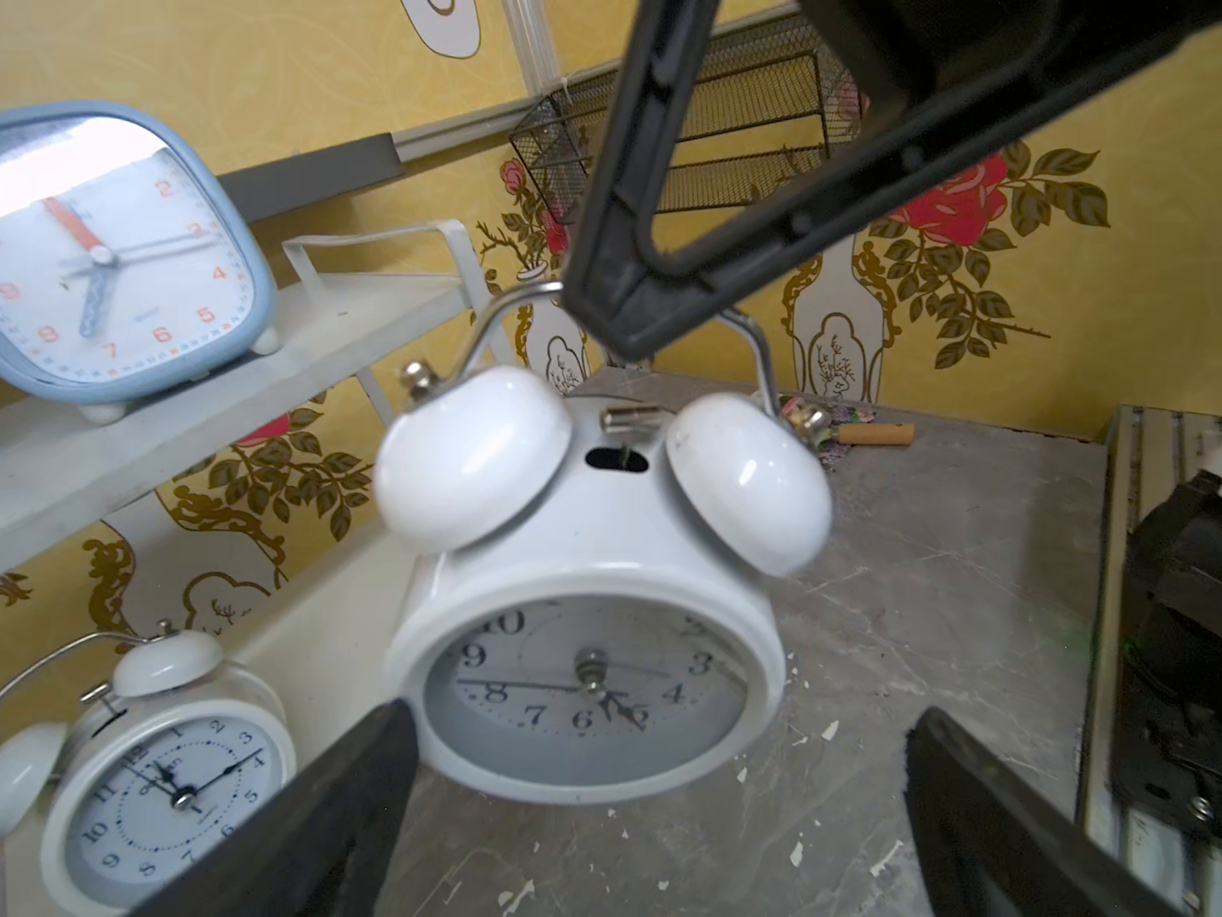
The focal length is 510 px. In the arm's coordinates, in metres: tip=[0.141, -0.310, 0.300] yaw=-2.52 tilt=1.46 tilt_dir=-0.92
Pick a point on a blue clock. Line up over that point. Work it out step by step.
Blue clock: at (69, 247)
Where the gripper would land: (647, 733)
Gap right in the picture ~ -0.195 m
Gap up in the picture ~ 0.138 m
Picture right, in the arm's axes = (cos(yaw), sin(yaw)) = (cos(-2.52), sin(-2.52)) = (-0.813, -0.582)
Picture up, in the arm's axes = (-sin(yaw), cos(yaw)) = (0.582, -0.813)
Move = gap right * picture right + gap up * picture up = -0.195 * (-0.813, -0.582) + 0.138 * (0.582, -0.813) = (0.239, 0.001) m
New position = tip + move = (0.141, -0.310) + (0.239, 0.001) = (0.380, -0.309) m
Distance to move = sqrt(0.239**2 + 0.001**2) = 0.239 m
Lined up already (within 0.02 m)? 0.239 >= 0.02, so no
